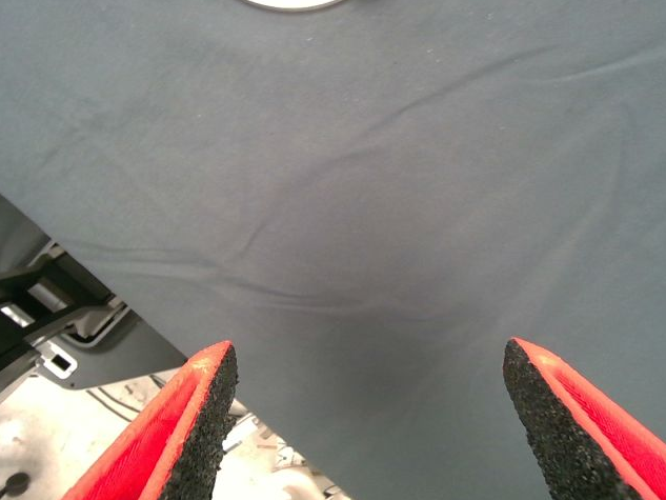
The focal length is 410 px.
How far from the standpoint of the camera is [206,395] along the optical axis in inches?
3.08

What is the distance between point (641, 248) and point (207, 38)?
0.290 metres

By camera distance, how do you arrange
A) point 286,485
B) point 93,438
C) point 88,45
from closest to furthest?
point 88,45 → point 286,485 → point 93,438

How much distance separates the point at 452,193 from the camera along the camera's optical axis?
24.5 centimetres

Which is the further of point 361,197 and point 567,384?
point 361,197

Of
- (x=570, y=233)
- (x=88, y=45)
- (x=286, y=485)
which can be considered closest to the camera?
(x=88, y=45)

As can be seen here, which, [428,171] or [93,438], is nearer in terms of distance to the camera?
[428,171]

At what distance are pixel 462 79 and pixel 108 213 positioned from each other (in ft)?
0.728

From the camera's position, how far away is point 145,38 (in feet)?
0.725

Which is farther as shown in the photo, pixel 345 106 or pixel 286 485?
pixel 286 485

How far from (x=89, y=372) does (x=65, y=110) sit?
853mm

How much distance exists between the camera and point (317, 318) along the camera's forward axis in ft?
0.867

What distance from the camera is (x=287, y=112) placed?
232 mm

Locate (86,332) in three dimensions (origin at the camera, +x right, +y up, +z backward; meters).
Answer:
(-0.485, -0.161, -0.789)

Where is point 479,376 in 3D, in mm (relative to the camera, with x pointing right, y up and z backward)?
(100, -87, -275)

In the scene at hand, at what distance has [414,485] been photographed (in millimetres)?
297

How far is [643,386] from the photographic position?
0.277 m

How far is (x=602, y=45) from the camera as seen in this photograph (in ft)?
0.733

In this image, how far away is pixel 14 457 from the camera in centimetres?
137.1

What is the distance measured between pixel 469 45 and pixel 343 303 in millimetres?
167

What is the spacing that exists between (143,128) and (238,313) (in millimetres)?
124

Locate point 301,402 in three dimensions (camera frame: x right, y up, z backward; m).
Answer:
(-0.022, -0.106, -0.280)

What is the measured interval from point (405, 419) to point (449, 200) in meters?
0.155
